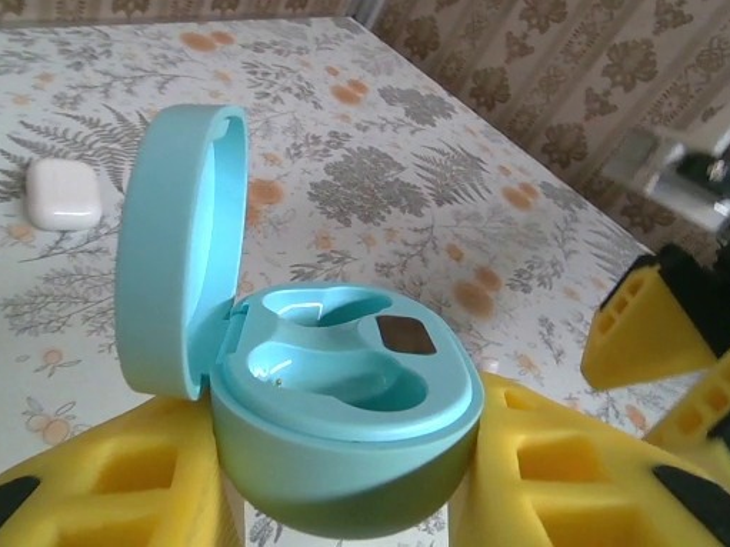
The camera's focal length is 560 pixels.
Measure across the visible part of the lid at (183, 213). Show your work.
True size ≈ 3.7 cm
Edge pixels: (160, 395), (198, 105)
Size in pixels = √((198 - 160)² + (395 - 105)²) = 292 px
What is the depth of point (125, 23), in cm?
63.8
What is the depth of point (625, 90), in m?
0.734
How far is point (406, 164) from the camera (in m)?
0.613
